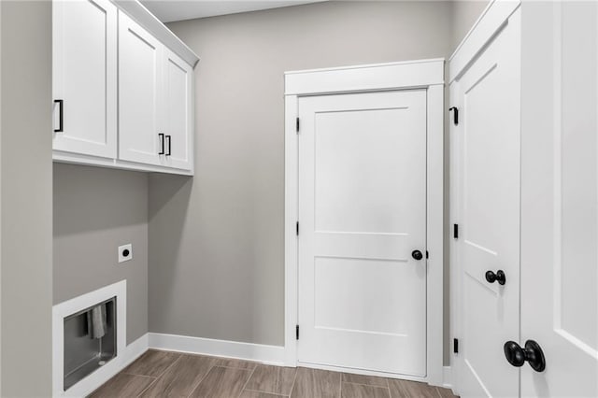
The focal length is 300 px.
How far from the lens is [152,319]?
250 centimetres

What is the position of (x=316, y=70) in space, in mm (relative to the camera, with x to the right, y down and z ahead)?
(126, -937, 2180)

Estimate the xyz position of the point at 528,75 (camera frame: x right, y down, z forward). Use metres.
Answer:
(0.63, -0.34, 0.81)

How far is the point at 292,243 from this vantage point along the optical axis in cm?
224

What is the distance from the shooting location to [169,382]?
2.04 metres

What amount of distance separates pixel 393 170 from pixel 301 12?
136cm

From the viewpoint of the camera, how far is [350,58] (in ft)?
7.06

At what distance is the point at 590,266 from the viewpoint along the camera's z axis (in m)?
0.58

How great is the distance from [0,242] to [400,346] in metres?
2.25

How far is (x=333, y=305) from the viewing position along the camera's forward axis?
220 centimetres

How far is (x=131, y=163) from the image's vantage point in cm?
180

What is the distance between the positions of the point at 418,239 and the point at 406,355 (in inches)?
32.0

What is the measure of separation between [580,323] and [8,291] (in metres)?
1.01

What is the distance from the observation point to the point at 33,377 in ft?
1.51

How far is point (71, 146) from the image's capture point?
139 cm

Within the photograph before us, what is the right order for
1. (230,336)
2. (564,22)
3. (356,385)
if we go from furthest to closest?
(230,336)
(356,385)
(564,22)

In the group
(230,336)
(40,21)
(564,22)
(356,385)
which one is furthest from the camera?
(230,336)

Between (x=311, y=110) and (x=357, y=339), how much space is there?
171cm

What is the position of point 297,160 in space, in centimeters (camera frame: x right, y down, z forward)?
(-1, -29, 224)

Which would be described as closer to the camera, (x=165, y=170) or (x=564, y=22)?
(x=564, y=22)

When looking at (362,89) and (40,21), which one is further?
(362,89)

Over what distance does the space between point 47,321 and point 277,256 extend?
71.9 inches

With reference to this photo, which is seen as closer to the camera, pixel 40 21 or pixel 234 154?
pixel 40 21
